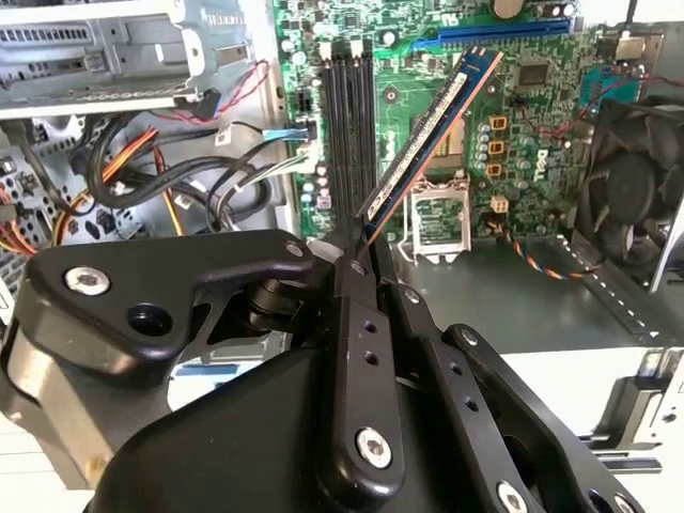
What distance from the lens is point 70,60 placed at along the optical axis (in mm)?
278

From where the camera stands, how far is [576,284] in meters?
0.32

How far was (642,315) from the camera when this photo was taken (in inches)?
10.77

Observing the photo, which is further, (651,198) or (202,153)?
(202,153)

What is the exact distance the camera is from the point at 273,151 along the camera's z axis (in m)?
0.35

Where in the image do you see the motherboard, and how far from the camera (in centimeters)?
(534,96), 31.7 centimeters

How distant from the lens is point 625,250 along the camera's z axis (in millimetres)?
256

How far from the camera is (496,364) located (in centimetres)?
10.6

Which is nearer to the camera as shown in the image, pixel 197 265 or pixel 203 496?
pixel 203 496

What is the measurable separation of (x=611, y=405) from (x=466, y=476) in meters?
0.27

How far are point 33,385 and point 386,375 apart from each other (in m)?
0.06

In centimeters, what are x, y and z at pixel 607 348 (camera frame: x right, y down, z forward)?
(16.2, 5.7, 25.5)

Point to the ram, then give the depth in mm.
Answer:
(433, 133), 141 mm

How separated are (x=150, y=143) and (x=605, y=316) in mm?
355

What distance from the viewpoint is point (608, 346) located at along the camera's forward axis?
0.26 m

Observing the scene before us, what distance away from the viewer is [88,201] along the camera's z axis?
0.31m

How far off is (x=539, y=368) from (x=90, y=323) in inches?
10.30

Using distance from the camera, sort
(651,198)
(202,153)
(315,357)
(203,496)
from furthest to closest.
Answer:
(202,153)
(651,198)
(315,357)
(203,496)

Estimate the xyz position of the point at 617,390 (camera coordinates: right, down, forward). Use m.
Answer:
(0.177, 0.086, 0.268)
